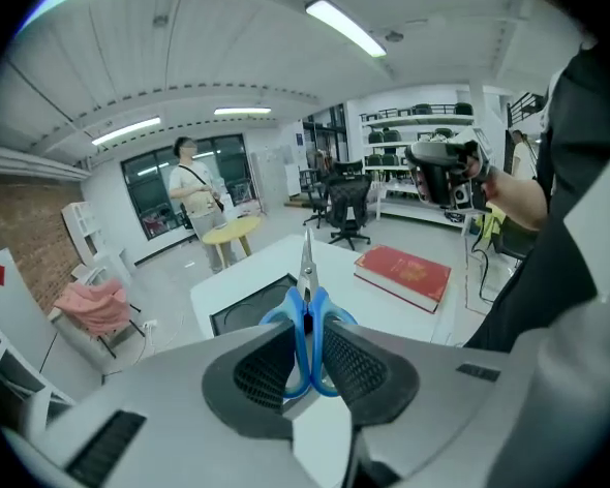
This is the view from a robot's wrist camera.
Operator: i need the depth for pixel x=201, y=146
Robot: about 3.56 m
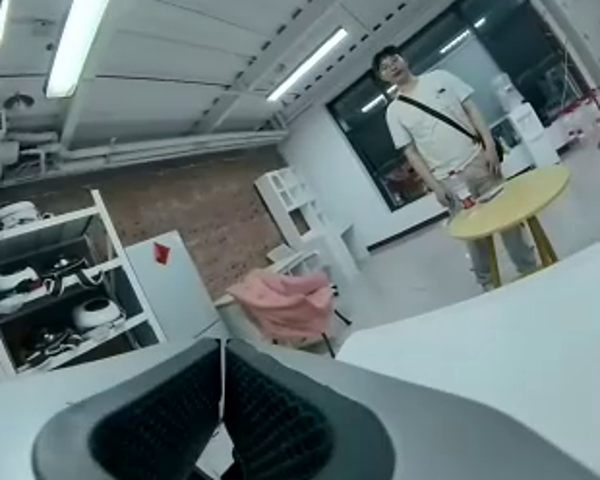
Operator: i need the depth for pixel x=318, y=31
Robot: about 3.14 m
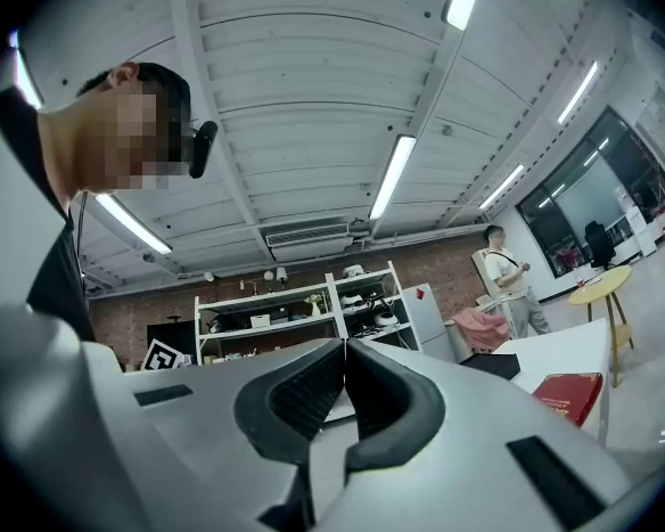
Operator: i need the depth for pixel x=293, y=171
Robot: about 1.84 m
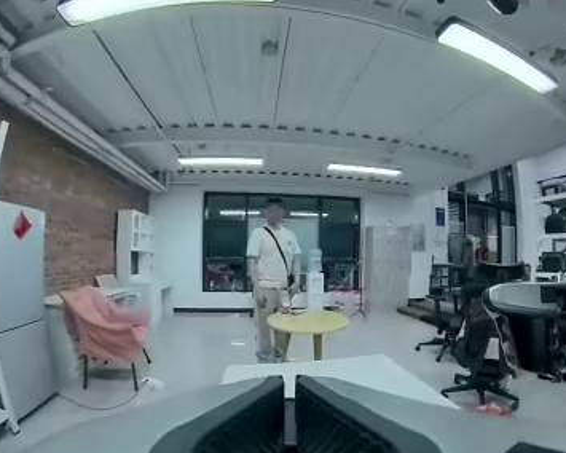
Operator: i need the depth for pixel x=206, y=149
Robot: about 3.90 m
